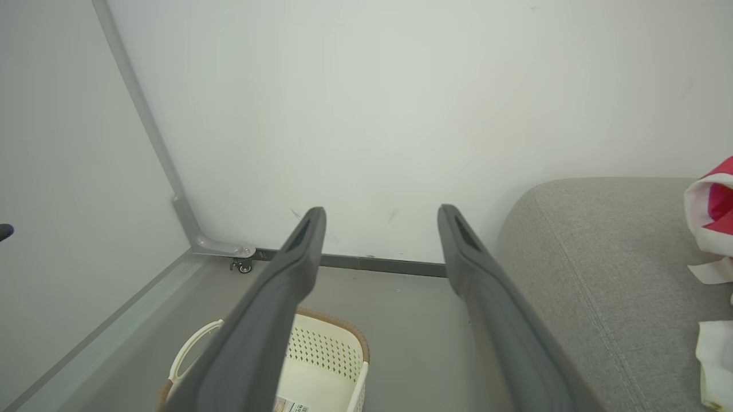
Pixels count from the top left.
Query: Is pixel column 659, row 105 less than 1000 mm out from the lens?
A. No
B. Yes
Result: B.
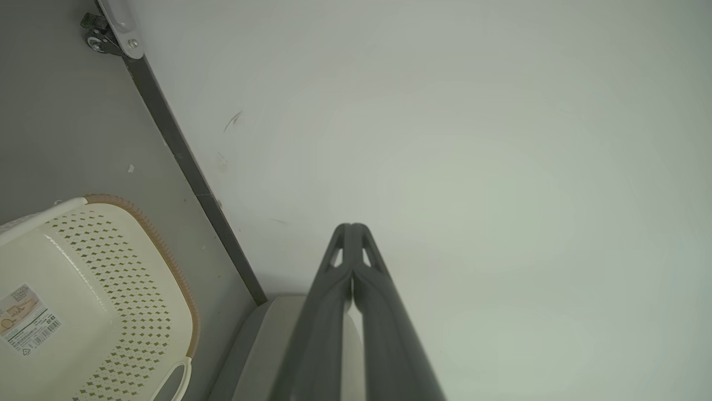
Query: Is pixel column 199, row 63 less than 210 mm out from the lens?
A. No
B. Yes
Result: A.
